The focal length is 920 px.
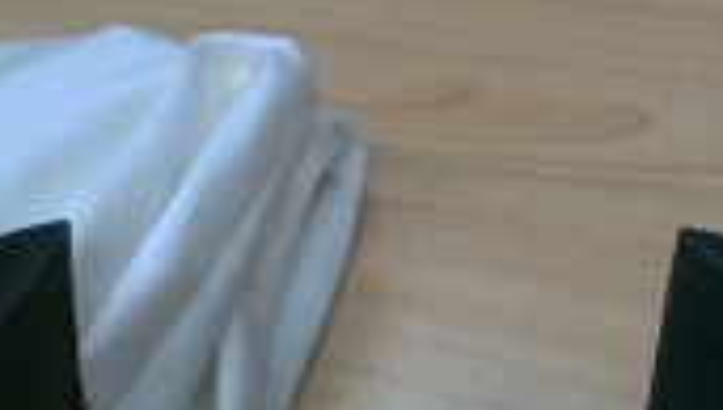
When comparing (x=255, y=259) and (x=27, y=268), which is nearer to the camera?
(x=27, y=268)

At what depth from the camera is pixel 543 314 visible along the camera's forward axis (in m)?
0.186

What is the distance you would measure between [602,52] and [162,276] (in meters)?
0.137

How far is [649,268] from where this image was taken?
0.622 ft

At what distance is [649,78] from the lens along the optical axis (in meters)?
0.228

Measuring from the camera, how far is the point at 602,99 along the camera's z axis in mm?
225

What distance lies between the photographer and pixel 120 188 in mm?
157

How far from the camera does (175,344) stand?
0.153 m

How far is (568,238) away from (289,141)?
2.52 inches

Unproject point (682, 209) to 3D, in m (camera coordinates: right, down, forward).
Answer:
(0.067, 0.001, 0.199)

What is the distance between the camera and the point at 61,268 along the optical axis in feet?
0.299

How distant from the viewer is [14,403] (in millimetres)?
79

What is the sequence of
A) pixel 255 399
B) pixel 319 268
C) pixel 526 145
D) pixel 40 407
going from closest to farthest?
pixel 40 407
pixel 255 399
pixel 319 268
pixel 526 145

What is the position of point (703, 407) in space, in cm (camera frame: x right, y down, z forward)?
(3.4, 2.0, 9.3)

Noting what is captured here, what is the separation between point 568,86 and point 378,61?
51 mm

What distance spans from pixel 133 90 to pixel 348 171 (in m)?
0.051

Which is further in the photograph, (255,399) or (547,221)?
(547,221)

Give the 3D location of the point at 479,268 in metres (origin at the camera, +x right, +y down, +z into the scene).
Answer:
(0.024, 0.013, 0.196)

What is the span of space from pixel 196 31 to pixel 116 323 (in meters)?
0.154

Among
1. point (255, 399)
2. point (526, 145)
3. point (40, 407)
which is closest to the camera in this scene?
point (40, 407)

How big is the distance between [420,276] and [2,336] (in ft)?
0.422

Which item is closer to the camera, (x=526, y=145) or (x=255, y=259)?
(x=255, y=259)

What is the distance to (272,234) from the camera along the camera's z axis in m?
0.178
